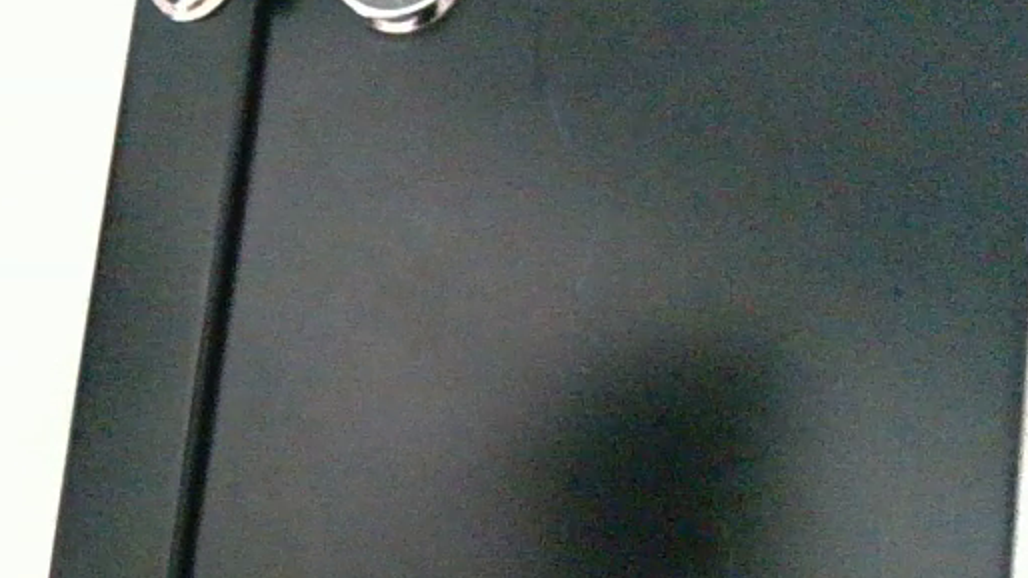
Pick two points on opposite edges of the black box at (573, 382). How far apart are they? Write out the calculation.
Real span ~ 8.1 cm
Edges: (79, 382), (1025, 382)
Span in the image = 1025 - 79 = 946 px
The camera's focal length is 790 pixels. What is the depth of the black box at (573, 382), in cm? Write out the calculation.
Depth = focal length * real span / span in the image = 790 * 8.1 / 946 = 6.8 cm
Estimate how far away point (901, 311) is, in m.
0.062
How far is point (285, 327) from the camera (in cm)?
7.4
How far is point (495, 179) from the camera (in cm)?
7.1
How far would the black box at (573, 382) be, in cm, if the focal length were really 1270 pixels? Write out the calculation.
Depth = focal length * real span / span in the image = 1270 * 8.1 / 946 = 10.9 cm
